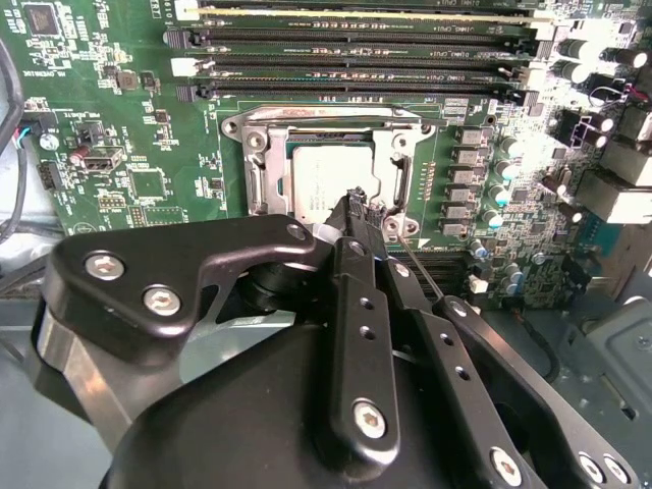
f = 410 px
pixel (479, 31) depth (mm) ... 171
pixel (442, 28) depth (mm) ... 170
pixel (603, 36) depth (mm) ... 179
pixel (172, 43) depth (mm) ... 157
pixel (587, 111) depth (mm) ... 195
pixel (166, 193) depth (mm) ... 208
